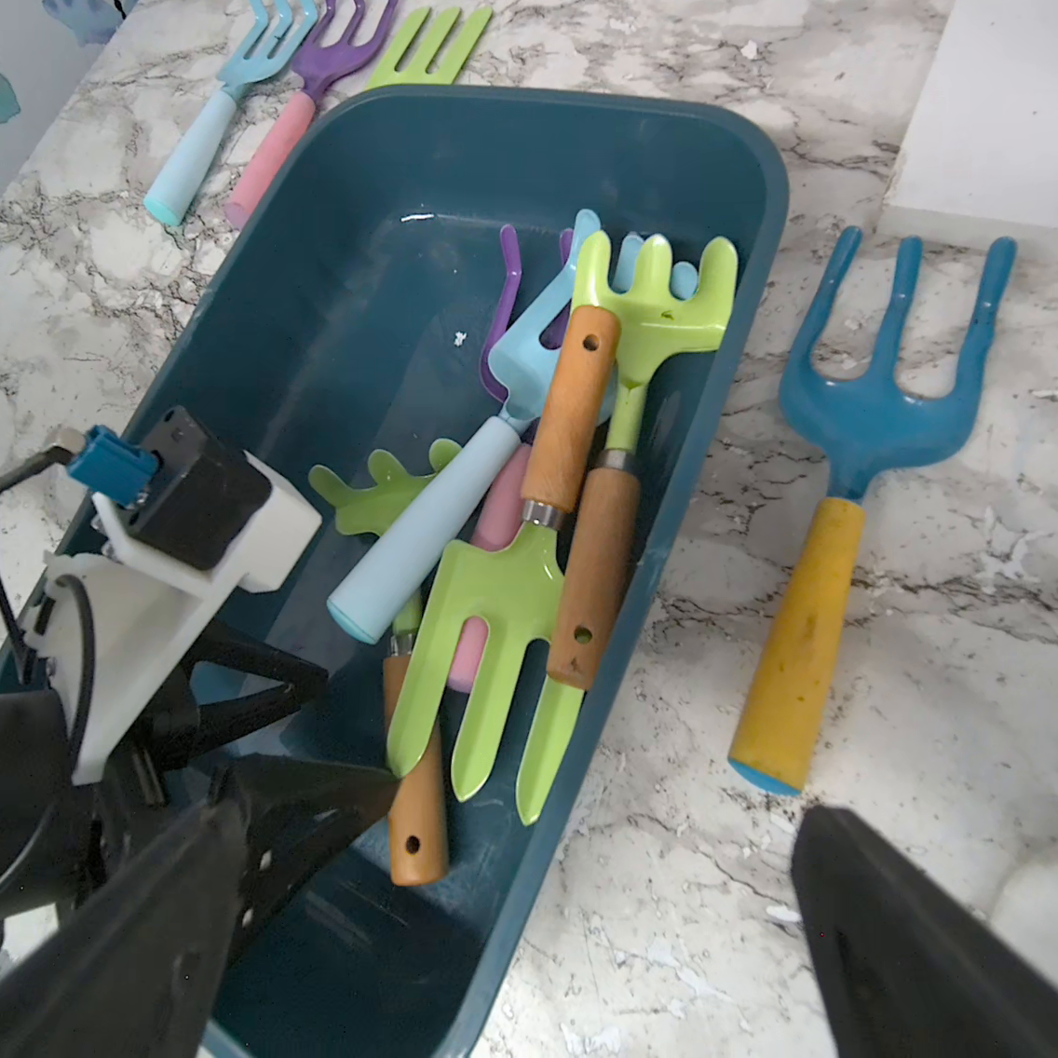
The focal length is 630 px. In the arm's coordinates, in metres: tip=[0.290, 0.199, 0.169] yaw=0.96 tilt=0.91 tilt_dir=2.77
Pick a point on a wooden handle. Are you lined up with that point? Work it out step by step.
Wooden handle: pixel (610, 493)
Going straight down, the gripper lands at: (628, 817)
Gap right in the image ≈ 0.006 m (measured parallel to the ground, though from here the point appears left of the landing spot)
Gap up in the image ≈ 0.106 m
Image right, in the arm's axes = (cos(yaw), sin(yaw)) = (cos(0.96), sin(0.96)) = (0.574, 0.819)
Image up, in the arm's axes = (-sin(yaw), cos(yaw)) = (-0.819, 0.574)
Move = gap right × image right + gap up × image up = 0.006 × (0.574, 0.819) + 0.106 × (-0.819, 0.574) = (-0.083, 0.066) m
Goal = tip + move = (0.290, 0.199) + (-0.083, 0.066) = (0.207, 0.265) m
Distance to move = √((-0.083)² + 0.066²) = 0.106 m
Lined up (within 0.02 m)? 0.106 ≥ 0.02, so no
